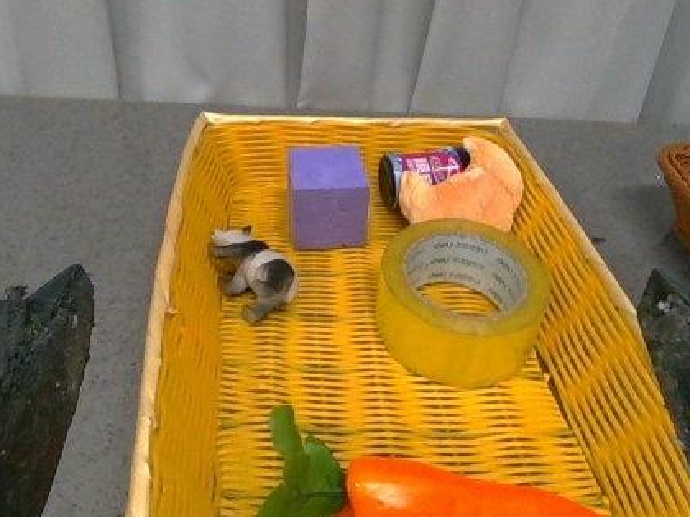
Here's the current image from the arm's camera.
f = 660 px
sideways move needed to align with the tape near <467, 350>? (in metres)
Right 0.092m
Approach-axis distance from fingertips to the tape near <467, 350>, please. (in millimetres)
211mm
